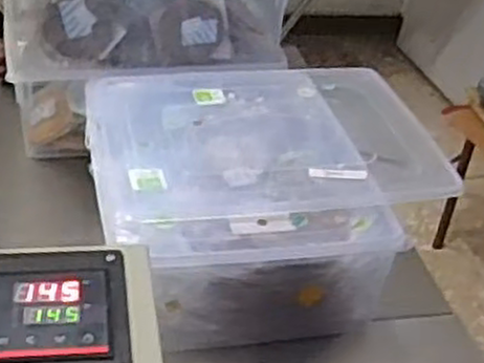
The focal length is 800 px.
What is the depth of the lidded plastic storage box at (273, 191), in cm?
89.2
